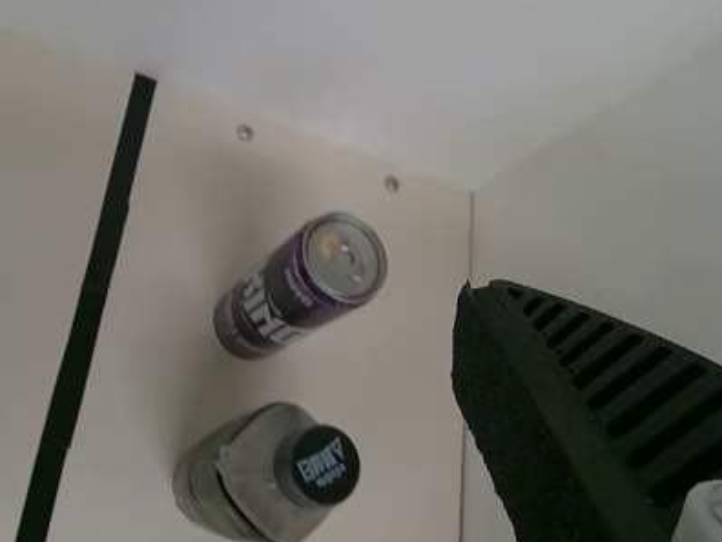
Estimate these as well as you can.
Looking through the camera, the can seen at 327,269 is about 16in away.
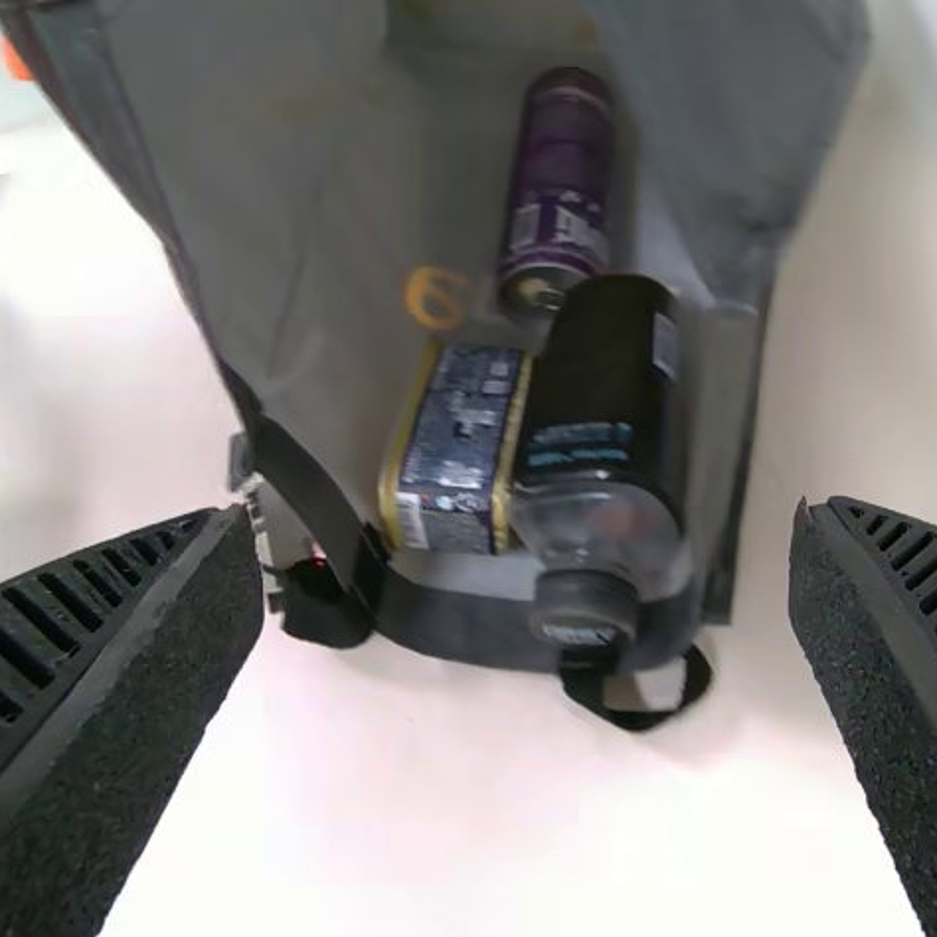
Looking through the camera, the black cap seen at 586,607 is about 11in away.
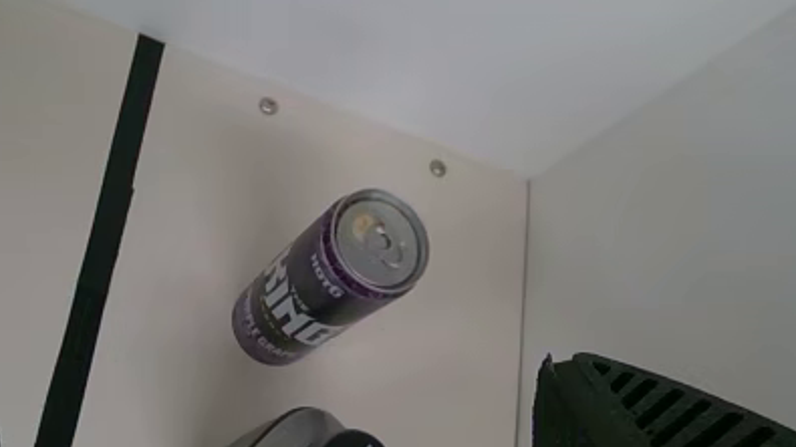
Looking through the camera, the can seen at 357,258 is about 15in away.
